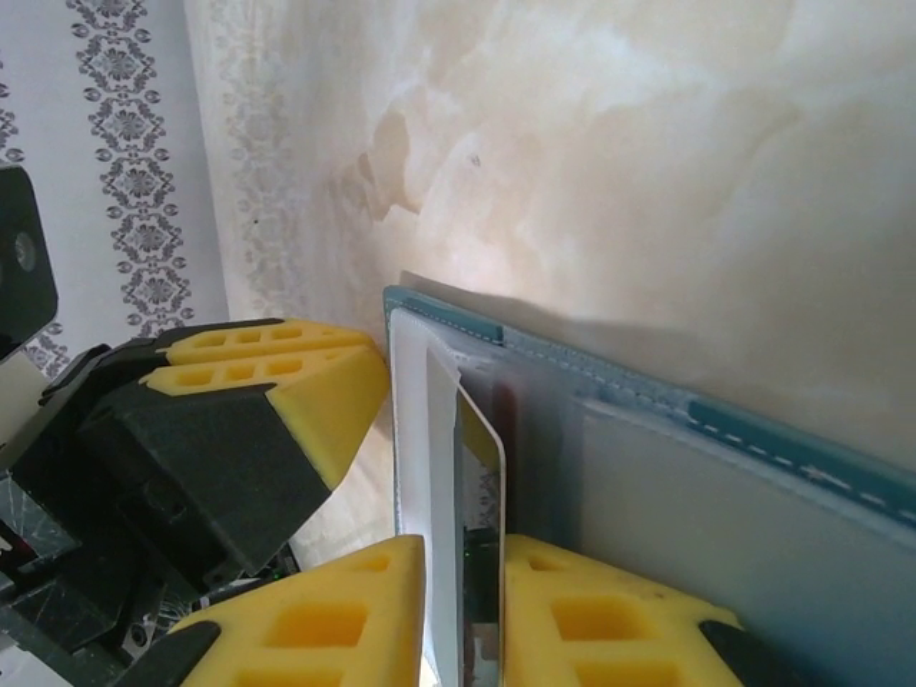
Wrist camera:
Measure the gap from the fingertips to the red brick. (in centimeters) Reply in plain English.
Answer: I can't spot any red brick.
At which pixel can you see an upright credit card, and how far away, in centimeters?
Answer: (475, 471), 10.3 centimetres
